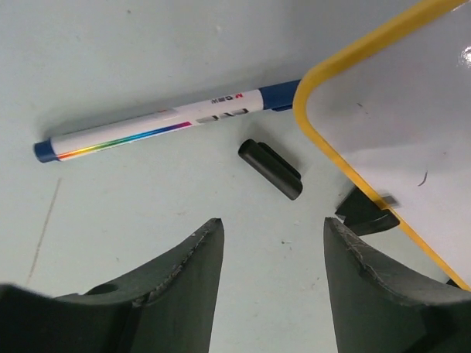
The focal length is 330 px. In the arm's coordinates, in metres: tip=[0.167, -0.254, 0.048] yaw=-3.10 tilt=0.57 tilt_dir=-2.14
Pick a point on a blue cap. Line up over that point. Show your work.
Blue cap: pixel (44, 151)
Where the gripper would land: (246, 191)
Error right in the image ~ -0.088 m
Error up in the image ~ 0.037 m
Image right, in the arm's axes = (cos(yaw), sin(yaw)) = (cos(-3.10), sin(-3.10)) = (-0.999, -0.042)
Image up, in the arm's axes = (-sin(yaw), cos(yaw)) = (0.042, -0.999)
Move = error right * image right + error up * image up = -0.088 * (-0.999, -0.042) + 0.037 * (0.042, -0.999) = (0.089, -0.033) m
New position = tip + move = (0.167, -0.254) + (0.089, -0.033) = (0.256, -0.287) m
Length of the move = sqrt(0.089**2 + (-0.033)**2) = 0.095 m
Lined up before the move (within 0.02 m)? 0.095 >= 0.02, so no
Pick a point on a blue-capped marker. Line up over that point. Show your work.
Blue-capped marker: pixel (78, 143)
Where the gripper would land: (246, 191)
Error right in the image ~ -0.073 m
Error up in the image ~ 0.039 m
Image right, in the arm's axes = (cos(yaw), sin(yaw)) = (cos(-3.10), sin(-3.10)) = (-0.999, -0.042)
Image up, in the arm's axes = (-sin(yaw), cos(yaw)) = (0.042, -0.999)
Move = error right * image right + error up * image up = -0.073 * (-0.999, -0.042) + 0.039 * (0.042, -0.999) = (0.075, -0.036) m
New position = tip + move = (0.167, -0.254) + (0.075, -0.036) = (0.242, -0.290) m
Length of the move = sqrt(0.075**2 + (-0.036)**2) = 0.083 m
Lined up before the move (within 0.02 m)? 0.083 >= 0.02, so no
